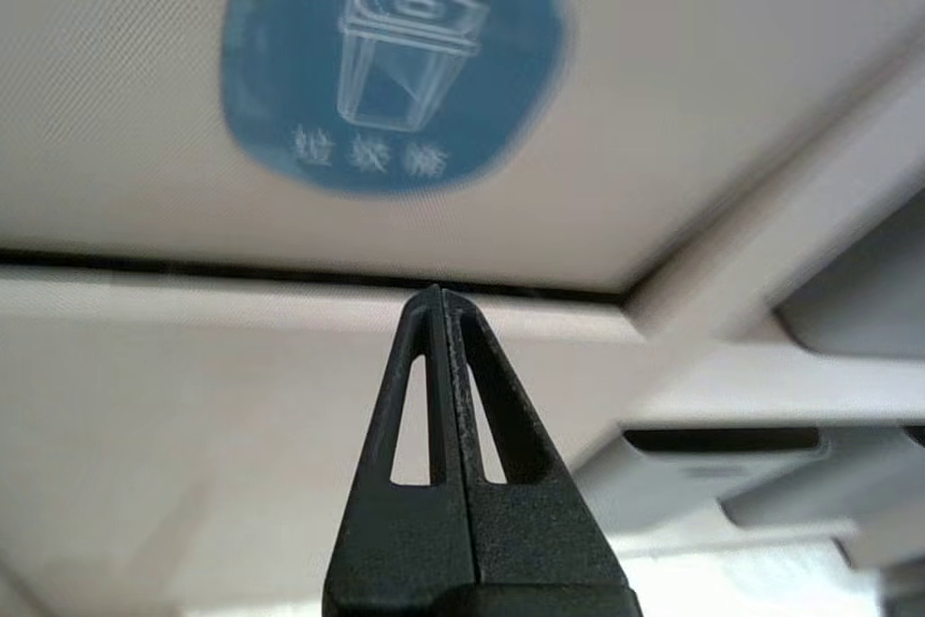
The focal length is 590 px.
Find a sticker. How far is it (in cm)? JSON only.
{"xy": [383, 91], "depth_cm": 16.5}
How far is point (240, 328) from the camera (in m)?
0.23
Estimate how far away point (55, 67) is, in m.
0.14
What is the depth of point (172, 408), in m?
0.27
